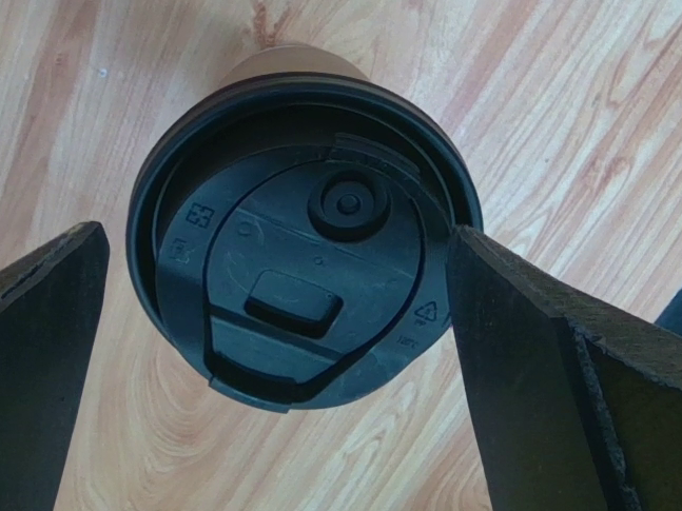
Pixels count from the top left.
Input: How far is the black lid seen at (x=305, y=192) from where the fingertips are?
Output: 1.3 centimetres
